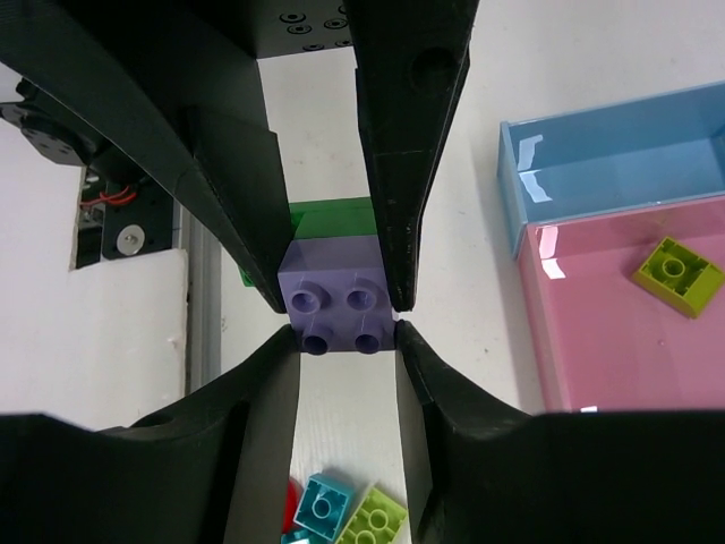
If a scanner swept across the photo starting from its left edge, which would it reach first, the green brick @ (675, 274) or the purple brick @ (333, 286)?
the purple brick
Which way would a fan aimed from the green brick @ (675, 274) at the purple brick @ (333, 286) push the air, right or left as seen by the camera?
left
